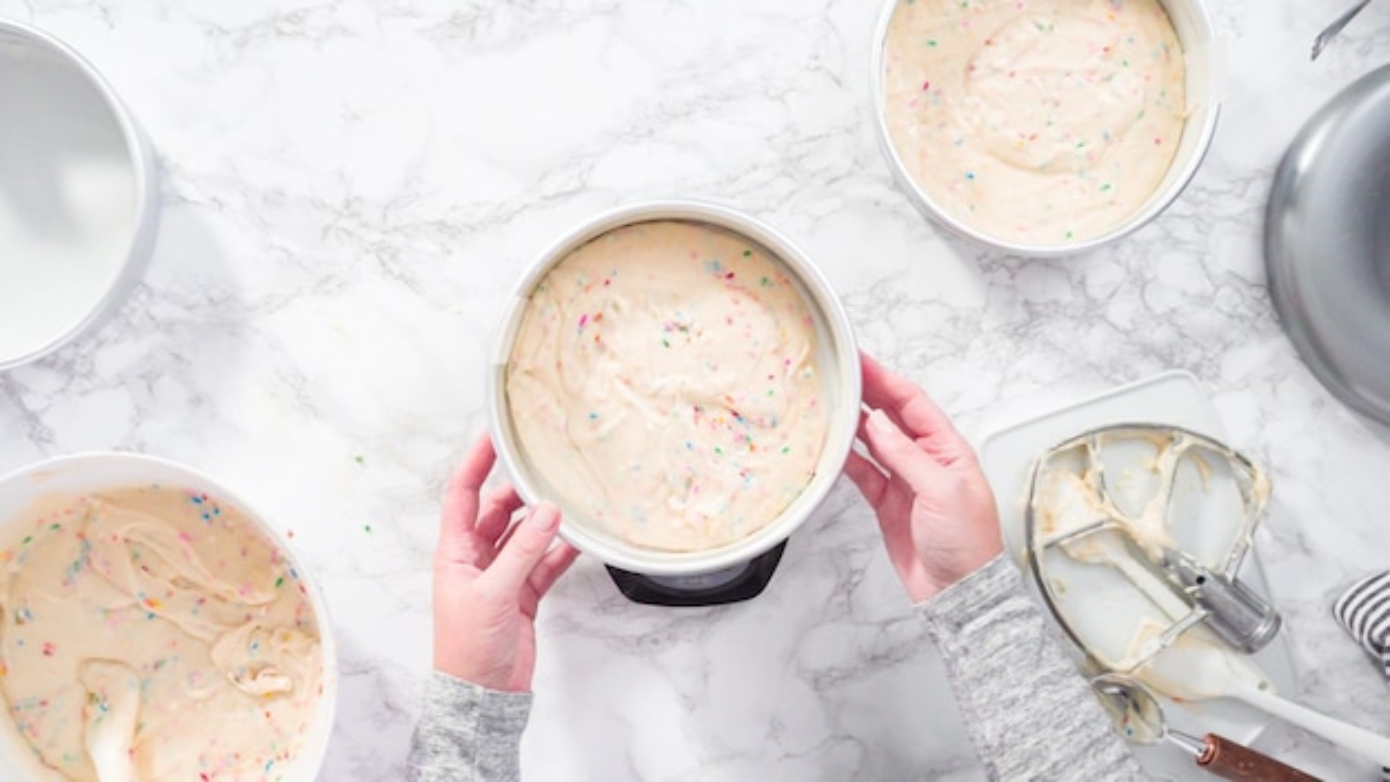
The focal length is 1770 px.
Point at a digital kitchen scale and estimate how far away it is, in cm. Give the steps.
Position in the image: (700, 583)
Edge pixels: (618, 589), (776, 569)
Size in the image = sqrt((776 - 618)^2 + (589 - 569)^2) = 159 px
Actual size: about 9.7 cm
Depth = focal length * actual size / size in the image = 1770 * 9.7 / 159 = 108.0 cm
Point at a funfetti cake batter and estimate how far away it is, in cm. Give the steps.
Position in the image: (669, 385)
Edge pixels: (596, 238), (744, 534)
Size in the image = sqrt((744 - 596)^2 + (534 - 238)^2) = 331 px
Actual size: about 18.5 cm
Depth = focal length * actual size / size in the image = 1770 * 18.5 / 331 = 98.9 cm
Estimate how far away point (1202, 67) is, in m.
1.068
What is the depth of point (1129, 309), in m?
1.136
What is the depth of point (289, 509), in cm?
110.9
